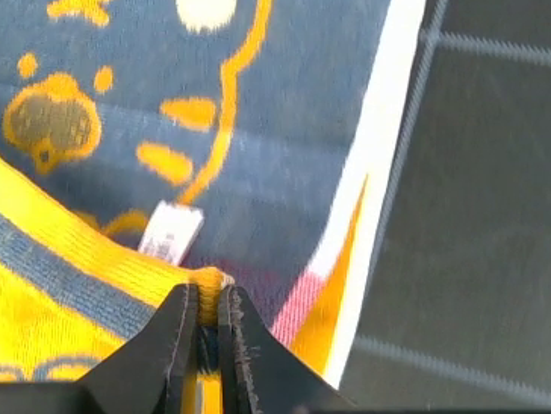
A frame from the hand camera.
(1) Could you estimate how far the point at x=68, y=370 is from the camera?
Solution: 22.3 centimeters
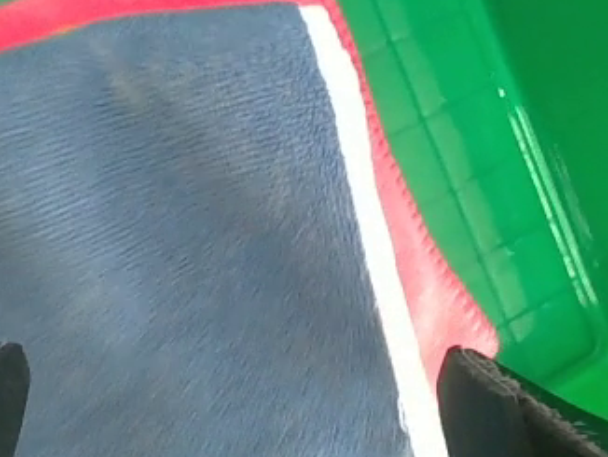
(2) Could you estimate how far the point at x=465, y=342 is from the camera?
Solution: 21.4 centimeters
